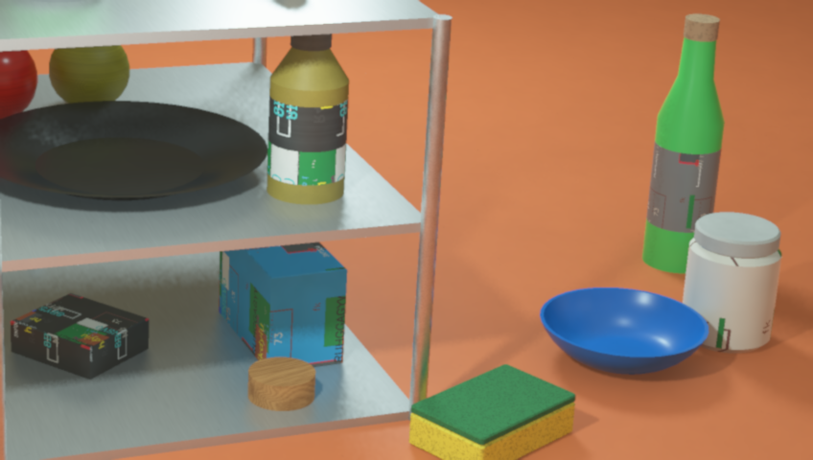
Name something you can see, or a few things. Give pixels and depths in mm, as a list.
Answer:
- box [80, 335]: 1433 mm
- bowl [623, 329]: 1569 mm

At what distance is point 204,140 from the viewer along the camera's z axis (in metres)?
1.464

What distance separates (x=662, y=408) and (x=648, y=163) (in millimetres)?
581

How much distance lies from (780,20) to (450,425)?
1400mm

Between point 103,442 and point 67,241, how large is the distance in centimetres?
15.4

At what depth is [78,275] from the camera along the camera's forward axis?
160.9 centimetres

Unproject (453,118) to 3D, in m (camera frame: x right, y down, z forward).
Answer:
(0.053, -0.125, 2.096)

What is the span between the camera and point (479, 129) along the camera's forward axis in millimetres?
2063

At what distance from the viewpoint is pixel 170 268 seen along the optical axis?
1.634 metres

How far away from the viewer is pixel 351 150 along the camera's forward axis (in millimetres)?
1488

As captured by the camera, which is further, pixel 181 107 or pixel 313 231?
pixel 181 107

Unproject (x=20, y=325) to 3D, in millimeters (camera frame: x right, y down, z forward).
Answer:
(-297, 74, 1448)

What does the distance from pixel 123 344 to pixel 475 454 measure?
0.302 metres

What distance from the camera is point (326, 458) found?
53.01 inches

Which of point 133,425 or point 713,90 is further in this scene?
point 713,90

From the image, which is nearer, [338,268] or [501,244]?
[338,268]

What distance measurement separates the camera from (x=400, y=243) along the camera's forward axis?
1.738m

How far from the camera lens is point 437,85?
1309 millimetres
